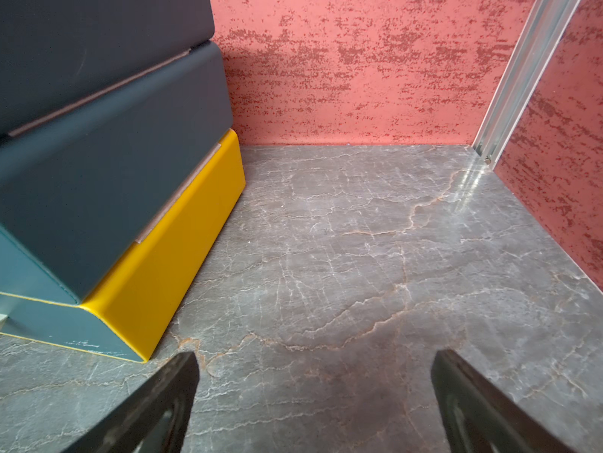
range to the spot at pixel (316, 312) ... 21.4cm
the spot at pixel (45, 38) distance from viewpoint ... 10.6cm
lens-to-spot at pixel (88, 232) distance ... 13.2cm
farther from camera (the spot at pixel (426, 306) vs the spot at pixel (365, 211)) ... The spot at pixel (365, 211)
the spot at pixel (365, 392) range from camera ... 17.3cm
the spot at pixel (464, 336) depth value ... 19.6cm
